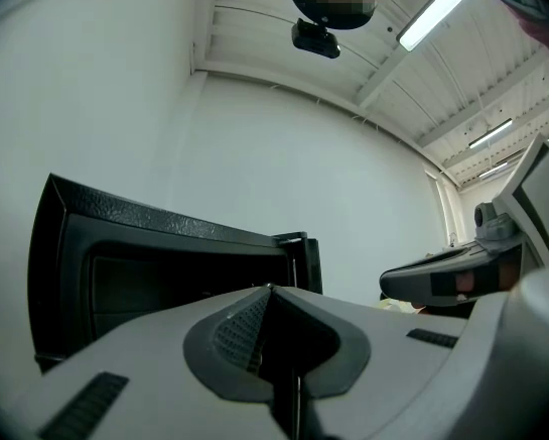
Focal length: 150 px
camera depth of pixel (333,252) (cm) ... 113.1
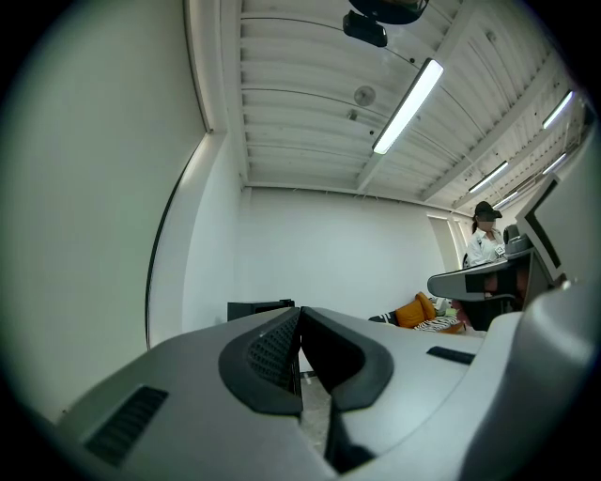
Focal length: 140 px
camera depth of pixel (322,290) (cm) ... 192.7
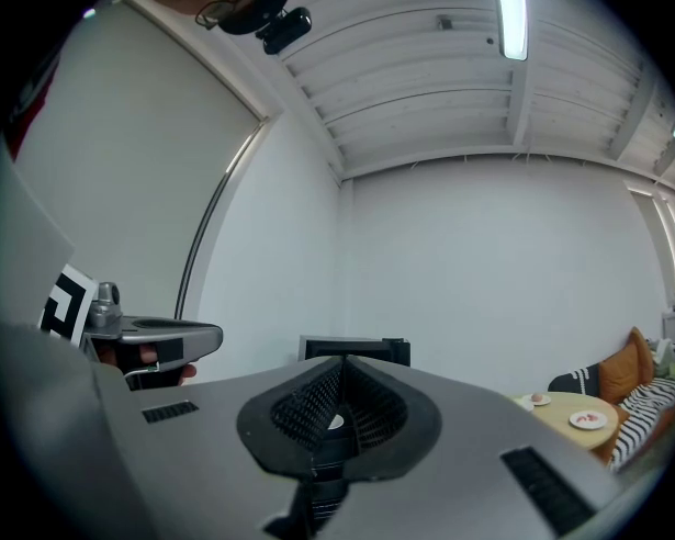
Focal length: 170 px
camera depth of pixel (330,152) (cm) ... 160.6
